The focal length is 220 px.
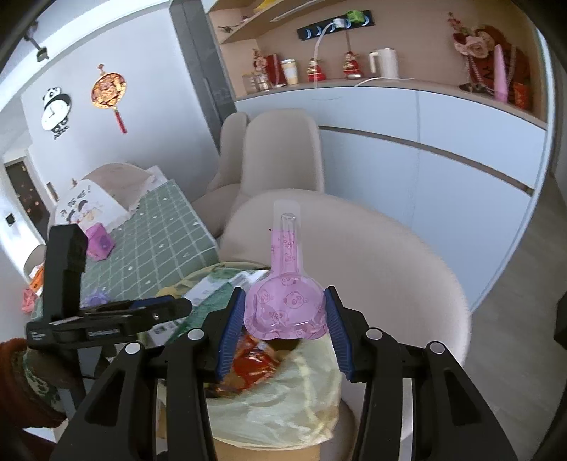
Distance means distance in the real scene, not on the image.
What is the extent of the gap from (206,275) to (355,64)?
3.468ft

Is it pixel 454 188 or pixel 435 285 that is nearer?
pixel 435 285

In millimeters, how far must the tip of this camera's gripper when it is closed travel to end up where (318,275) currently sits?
119

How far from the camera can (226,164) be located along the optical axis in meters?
1.31

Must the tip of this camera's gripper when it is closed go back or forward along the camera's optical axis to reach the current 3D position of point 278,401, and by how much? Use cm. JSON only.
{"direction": "forward", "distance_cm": 2.2}

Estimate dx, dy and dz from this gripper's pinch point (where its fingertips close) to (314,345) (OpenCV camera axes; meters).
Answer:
(0.030, 0.070, 0.070)

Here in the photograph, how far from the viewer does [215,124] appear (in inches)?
71.46

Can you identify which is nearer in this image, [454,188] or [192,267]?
[192,267]

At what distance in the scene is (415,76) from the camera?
583 mm

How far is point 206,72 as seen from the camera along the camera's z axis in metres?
1.35

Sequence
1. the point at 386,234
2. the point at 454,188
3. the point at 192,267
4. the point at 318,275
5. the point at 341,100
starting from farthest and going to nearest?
the point at 341,100 → the point at 454,188 → the point at 192,267 → the point at 318,275 → the point at 386,234

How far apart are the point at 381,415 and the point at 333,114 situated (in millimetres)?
929

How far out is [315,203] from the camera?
236mm

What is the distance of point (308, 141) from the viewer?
0.76 meters

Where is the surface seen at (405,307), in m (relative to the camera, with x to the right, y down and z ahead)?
(0.106, 0.059, 0.163)

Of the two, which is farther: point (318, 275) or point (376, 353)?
point (318, 275)

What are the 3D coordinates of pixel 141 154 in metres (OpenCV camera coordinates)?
(-1.435, -0.854, 1.763)

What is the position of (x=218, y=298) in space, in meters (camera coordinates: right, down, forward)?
(-0.078, 0.071, 0.249)

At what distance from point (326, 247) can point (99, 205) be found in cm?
85.0

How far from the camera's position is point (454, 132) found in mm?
431

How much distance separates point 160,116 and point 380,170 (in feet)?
6.87

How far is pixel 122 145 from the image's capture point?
1.58 metres

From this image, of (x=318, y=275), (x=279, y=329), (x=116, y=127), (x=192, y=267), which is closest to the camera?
(x=279, y=329)

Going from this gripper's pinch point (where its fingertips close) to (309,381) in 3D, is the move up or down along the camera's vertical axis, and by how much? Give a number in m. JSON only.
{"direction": "down", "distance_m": 0.100}

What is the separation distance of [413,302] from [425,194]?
663 mm

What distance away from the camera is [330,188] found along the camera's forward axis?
3.484 ft

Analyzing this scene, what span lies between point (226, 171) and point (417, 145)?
112.7cm
